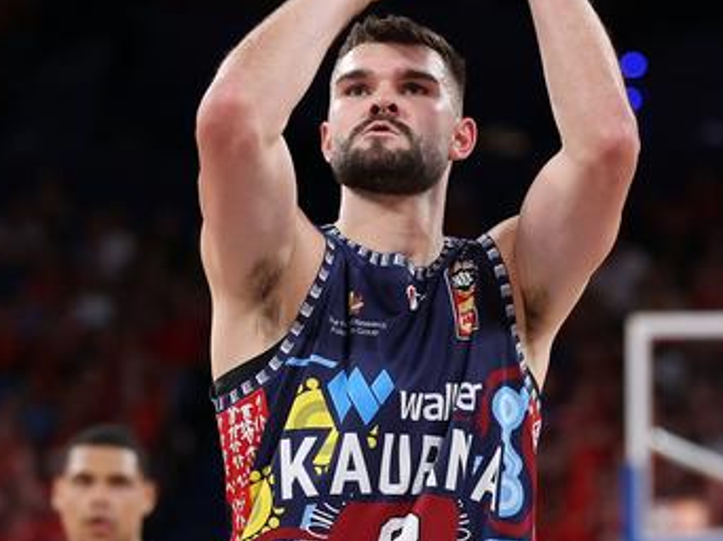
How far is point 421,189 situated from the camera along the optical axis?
435cm

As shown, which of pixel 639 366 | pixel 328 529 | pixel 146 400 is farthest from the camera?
pixel 146 400

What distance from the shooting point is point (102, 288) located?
19780mm

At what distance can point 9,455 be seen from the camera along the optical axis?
1729 cm

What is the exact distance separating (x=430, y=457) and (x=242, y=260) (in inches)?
18.3

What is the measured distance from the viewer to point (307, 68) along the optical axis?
4186 millimetres

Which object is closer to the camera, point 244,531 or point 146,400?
point 244,531

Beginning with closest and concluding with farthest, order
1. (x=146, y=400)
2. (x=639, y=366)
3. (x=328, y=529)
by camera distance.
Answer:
(x=328, y=529) < (x=639, y=366) < (x=146, y=400)

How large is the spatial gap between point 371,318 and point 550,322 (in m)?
0.35

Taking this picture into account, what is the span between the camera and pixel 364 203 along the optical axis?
4.41 meters

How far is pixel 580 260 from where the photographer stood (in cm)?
438

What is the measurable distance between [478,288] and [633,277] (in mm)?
15001

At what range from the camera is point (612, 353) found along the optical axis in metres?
18.5

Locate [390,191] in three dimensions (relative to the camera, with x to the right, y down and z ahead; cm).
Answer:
(5, -14, 435)

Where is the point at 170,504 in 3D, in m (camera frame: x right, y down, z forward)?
(-1.40, 1.71, 18.08)

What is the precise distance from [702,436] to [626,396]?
1026mm

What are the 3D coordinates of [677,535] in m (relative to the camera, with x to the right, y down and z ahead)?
(1.87, 1.57, 14.50)

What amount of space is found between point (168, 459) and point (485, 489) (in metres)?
14.0

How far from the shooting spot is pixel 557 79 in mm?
4311

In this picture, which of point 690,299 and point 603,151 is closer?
point 603,151

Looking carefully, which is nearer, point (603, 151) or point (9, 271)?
point (603, 151)

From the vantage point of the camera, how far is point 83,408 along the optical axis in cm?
1816

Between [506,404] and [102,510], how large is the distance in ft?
10.8
